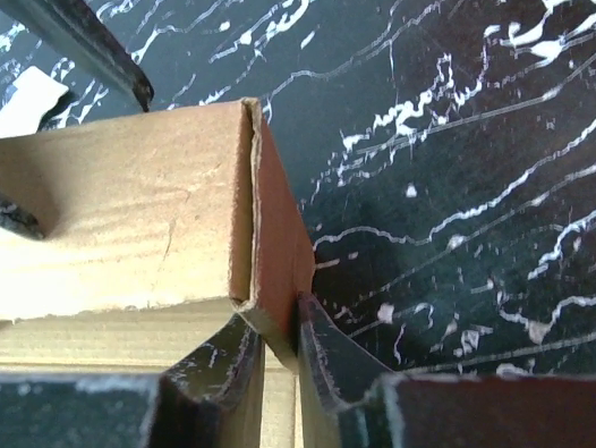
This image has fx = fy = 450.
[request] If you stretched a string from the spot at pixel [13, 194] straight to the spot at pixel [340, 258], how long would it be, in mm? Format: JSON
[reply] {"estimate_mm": 114}
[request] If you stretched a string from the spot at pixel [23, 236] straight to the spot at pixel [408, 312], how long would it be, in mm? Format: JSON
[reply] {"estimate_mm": 123}
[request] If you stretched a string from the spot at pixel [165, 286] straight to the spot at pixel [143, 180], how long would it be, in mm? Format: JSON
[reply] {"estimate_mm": 27}
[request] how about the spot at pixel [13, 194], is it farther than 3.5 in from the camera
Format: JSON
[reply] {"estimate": true}
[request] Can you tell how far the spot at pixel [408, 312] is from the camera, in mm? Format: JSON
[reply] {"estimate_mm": 160}
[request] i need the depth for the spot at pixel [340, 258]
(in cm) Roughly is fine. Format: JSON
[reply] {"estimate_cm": 18}
